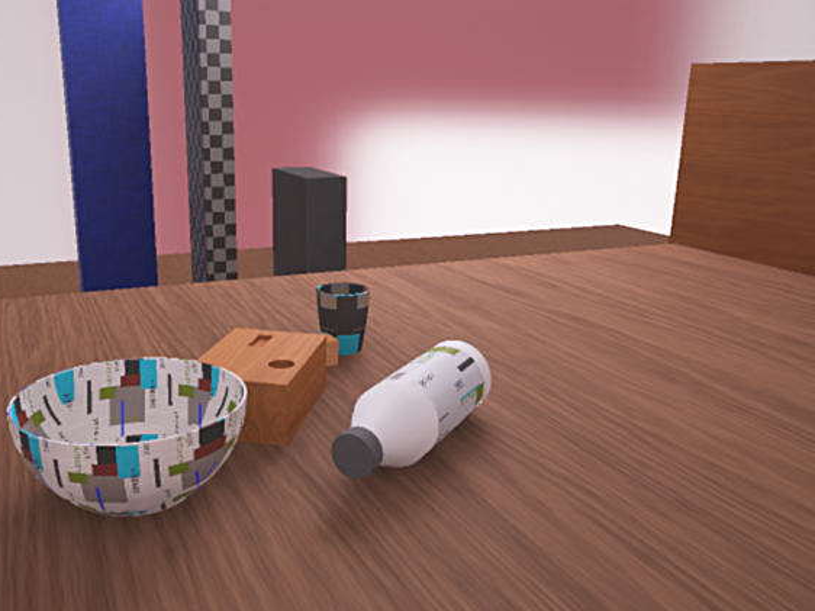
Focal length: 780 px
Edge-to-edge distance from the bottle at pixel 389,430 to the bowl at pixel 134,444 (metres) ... 0.06 m
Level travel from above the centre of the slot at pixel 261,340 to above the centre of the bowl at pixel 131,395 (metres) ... 0.17 m
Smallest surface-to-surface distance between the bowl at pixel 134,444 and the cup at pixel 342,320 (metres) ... 0.21 m
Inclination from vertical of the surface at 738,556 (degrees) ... 90°
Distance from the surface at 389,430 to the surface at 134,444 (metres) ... 0.16 m
